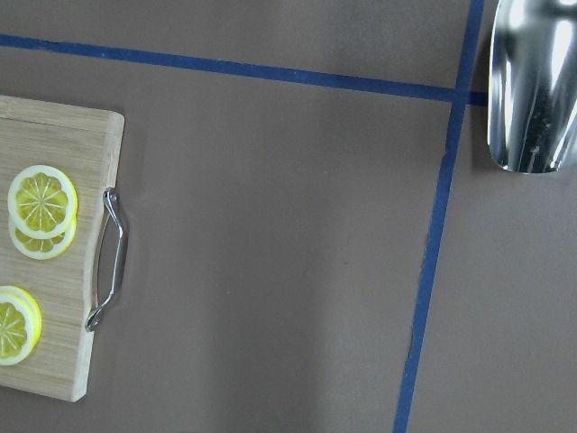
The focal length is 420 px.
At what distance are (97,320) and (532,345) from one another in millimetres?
343

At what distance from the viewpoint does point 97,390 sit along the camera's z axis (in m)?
0.356

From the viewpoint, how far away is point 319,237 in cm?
32.9

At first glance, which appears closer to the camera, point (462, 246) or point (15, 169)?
point (462, 246)

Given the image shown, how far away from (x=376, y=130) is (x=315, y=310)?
14.9 cm

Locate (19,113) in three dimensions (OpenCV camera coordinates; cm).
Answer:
(-22.1, -8.3, 34.0)

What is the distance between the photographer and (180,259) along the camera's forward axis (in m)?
0.343

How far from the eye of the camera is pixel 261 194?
1.093 ft

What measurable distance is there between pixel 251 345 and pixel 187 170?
15.2 cm

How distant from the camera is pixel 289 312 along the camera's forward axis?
1.095 feet

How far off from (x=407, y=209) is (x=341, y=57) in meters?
0.128

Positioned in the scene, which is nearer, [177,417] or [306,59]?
[306,59]

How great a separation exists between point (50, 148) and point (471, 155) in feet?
1.082

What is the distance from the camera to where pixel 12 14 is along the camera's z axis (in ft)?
1.166

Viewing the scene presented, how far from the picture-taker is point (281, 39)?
0.327m

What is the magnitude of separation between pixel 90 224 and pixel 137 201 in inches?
1.58

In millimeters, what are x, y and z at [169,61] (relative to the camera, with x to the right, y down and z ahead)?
(-98, -125, 339)

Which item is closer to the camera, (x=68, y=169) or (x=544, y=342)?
(x=544, y=342)

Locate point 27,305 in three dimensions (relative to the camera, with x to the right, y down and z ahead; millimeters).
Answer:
(-213, 73, 338)

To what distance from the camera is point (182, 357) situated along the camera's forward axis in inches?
13.63

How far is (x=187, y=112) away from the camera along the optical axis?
13.32 inches
